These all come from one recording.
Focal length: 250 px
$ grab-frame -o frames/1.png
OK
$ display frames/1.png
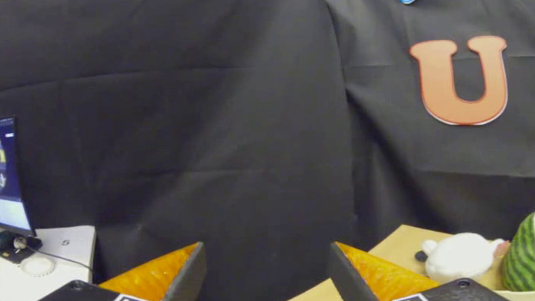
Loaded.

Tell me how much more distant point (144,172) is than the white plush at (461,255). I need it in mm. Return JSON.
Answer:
{"value_mm": 358}
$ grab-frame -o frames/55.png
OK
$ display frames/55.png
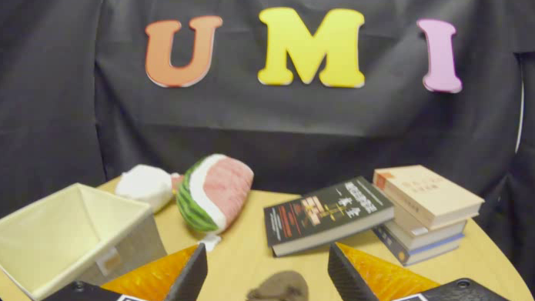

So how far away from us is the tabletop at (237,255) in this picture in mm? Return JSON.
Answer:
{"value_mm": 447}
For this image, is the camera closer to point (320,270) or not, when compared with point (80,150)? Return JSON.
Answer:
{"value": true}
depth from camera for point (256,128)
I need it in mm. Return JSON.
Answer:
{"value_mm": 830}
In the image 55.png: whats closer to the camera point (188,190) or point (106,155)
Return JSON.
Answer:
{"value": "point (188,190)"}
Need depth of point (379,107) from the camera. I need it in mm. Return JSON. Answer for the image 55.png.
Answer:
{"value_mm": 742}
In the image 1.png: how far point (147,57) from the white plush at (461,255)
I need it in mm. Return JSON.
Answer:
{"value_mm": 933}
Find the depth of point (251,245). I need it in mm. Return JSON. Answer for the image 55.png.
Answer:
{"value_mm": 483}
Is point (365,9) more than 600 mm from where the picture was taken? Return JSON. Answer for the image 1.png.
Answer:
{"value": true}
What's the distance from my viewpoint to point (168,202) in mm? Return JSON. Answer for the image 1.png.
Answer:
{"value_mm": 708}
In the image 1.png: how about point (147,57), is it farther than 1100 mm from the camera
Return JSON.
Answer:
{"value": false}
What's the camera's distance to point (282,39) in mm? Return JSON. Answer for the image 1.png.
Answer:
{"value_mm": 770}
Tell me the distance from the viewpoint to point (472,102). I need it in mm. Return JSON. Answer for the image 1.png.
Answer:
{"value_mm": 545}
